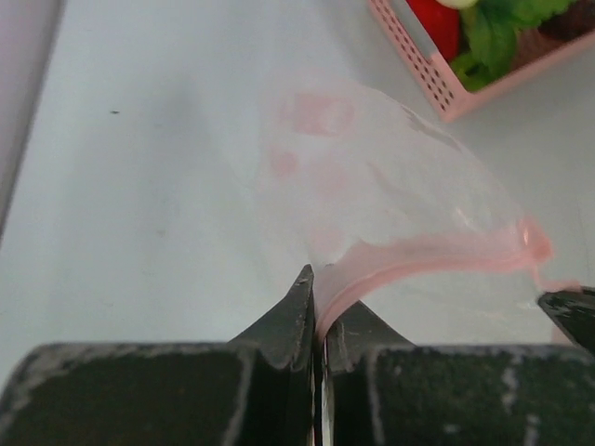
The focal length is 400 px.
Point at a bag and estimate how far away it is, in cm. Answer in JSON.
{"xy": [338, 141], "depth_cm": 47.2}
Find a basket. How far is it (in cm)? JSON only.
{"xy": [544, 51], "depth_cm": 45.8}
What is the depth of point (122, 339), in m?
0.421
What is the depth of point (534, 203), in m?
0.471
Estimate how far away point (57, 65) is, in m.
0.467
